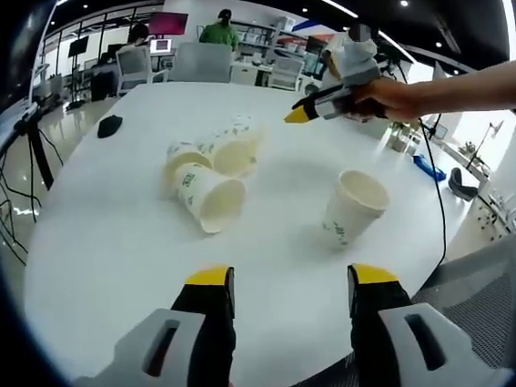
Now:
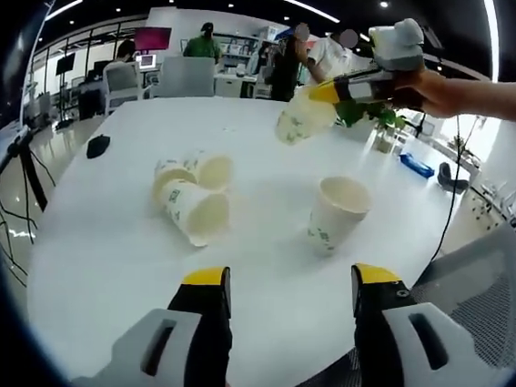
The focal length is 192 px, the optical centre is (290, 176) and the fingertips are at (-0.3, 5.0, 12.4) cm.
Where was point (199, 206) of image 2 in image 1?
[213, 191]
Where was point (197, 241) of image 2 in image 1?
[209, 227]
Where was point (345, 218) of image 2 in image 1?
[362, 214]
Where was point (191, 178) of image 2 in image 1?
[206, 163]
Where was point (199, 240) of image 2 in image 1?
[212, 226]
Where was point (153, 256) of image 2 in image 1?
[163, 240]
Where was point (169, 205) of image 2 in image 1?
[182, 189]
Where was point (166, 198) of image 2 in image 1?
[180, 182]
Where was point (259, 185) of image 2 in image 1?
[275, 173]
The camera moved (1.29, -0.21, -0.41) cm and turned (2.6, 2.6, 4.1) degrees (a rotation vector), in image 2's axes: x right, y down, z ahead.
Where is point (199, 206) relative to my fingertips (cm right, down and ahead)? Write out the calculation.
Same point in image 1: (213, 191)
Lens distortion: small
Without the rotation = (213, 191) rotated by (-2.6, -2.6, -4.1) degrees = (204, 206)
Disparity in x = 204 − 199 = 5 px, too small to triangulate
Depth ≈ 19.9 cm
Right of the camera ≈ -10.4 cm
Down from the camera ≈ 3.4 cm
From the fingertips = (right, down, depth) − fingertips = (-10.4, 3.4, 19.9) − (-0.3, 5.0, 12.4) = (-10.1, -1.6, 7.5) cm
Between the fingers? no
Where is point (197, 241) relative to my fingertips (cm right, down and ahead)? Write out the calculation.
Same point in image 1: (209, 227)
Lens distortion: too large to triangulate
Depth ≈ 20.8 cm
Right of the camera ≈ -11.7 cm
Down from the camera ≈ 8.1 cm
From the fingertips = (right, down, depth) − fingertips = (-11.7, 8.1, 20.8) − (-0.3, 5.0, 12.4) = (-11.4, 3.1, 8.4) cm
Between the fingers? no
